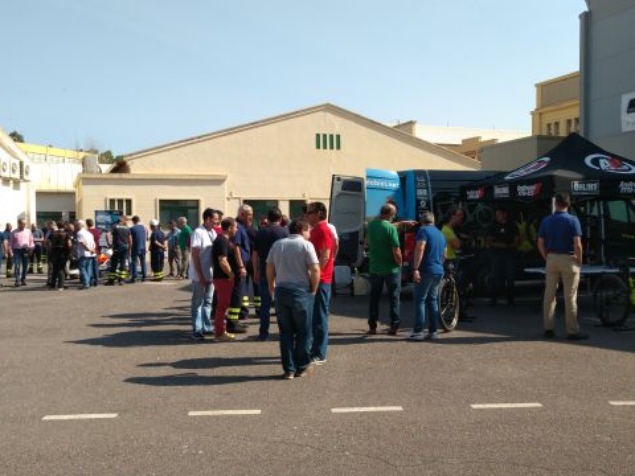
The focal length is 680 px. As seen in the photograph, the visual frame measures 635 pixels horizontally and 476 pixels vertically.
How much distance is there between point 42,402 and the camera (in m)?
6.26

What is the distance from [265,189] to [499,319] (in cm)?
2801

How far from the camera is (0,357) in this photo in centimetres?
836

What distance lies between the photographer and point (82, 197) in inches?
1386

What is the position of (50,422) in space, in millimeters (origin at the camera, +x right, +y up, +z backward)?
(-2184, -1512, -5627)

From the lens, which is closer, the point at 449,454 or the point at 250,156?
the point at 449,454

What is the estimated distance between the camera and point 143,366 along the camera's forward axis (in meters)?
7.79

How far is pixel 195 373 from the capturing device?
7.39 m

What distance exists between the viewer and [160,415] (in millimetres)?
5801

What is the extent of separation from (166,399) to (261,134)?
108 ft

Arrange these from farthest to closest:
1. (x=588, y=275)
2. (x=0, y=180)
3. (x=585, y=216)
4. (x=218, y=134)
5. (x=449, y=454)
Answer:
(x=218, y=134)
(x=0, y=180)
(x=585, y=216)
(x=588, y=275)
(x=449, y=454)

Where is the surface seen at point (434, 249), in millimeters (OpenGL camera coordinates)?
(1572, -151, -9162)

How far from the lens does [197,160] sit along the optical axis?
37422mm

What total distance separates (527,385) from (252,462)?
3253 mm

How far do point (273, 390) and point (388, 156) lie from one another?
3449 centimetres

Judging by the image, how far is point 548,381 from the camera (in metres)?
6.85

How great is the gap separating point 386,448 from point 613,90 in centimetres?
1606

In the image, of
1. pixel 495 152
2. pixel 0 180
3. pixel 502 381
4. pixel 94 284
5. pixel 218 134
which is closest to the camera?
pixel 502 381

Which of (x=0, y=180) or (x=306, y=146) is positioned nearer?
(x=0, y=180)

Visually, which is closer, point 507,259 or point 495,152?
point 507,259

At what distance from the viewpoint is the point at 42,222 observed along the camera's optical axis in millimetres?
49892

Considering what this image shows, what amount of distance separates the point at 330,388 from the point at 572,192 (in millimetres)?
6592

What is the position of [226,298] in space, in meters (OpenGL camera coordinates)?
(-1.22, -0.81, -9.21)
